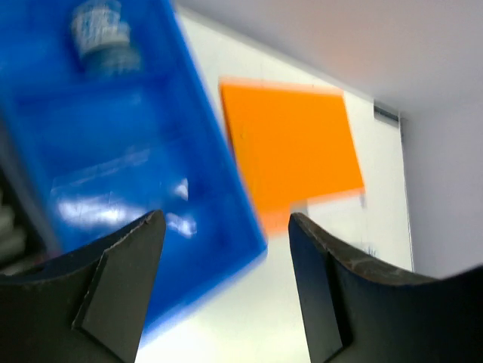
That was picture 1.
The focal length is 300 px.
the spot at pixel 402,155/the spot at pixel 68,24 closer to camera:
the spot at pixel 68,24
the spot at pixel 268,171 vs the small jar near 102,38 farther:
the spot at pixel 268,171
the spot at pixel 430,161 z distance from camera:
742 mm
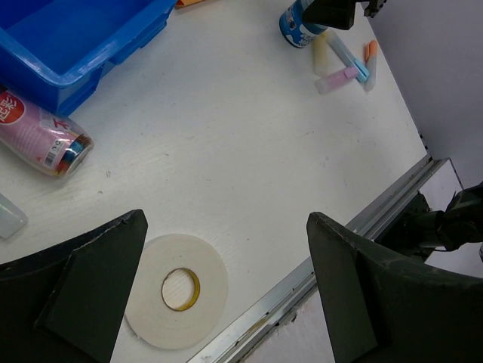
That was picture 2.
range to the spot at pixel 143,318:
274 mm
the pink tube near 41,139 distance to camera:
229 mm
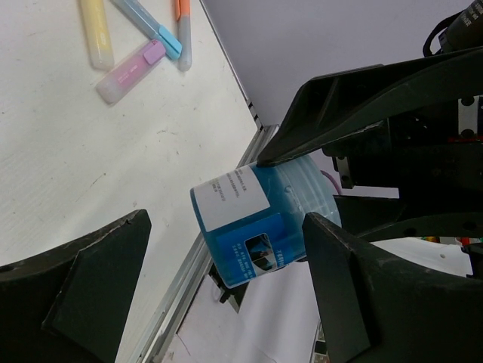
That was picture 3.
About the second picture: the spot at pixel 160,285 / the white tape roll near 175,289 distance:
18 mm
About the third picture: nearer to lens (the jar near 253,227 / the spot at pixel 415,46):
the jar near 253,227
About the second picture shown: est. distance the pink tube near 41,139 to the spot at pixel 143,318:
178 mm
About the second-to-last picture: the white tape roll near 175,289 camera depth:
300 mm
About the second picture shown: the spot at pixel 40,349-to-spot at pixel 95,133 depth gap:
217 mm
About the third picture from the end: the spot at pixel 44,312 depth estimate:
61 mm
